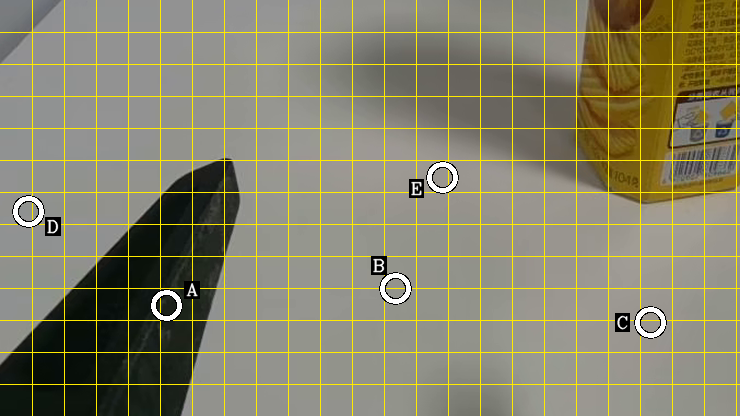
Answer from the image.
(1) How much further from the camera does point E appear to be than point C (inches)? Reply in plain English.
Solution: I'd say 2.6 inches.
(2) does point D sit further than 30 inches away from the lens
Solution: Nope
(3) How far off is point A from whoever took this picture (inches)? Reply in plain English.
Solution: I'd estimate 3.5 inches.
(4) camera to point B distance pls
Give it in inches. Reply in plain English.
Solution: 9.8 inches.
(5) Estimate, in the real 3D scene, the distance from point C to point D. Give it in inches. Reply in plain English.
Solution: approx 9.6 inches
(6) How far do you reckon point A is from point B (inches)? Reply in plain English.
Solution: approx 6.5 inches
